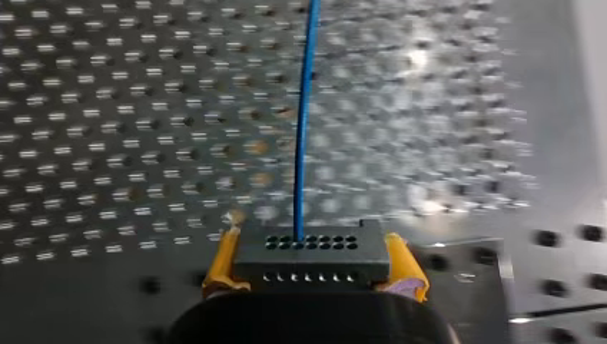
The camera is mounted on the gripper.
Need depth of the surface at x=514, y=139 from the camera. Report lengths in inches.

10.5 inches

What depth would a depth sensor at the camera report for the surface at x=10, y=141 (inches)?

9.9 inches

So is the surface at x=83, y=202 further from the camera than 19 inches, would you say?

no

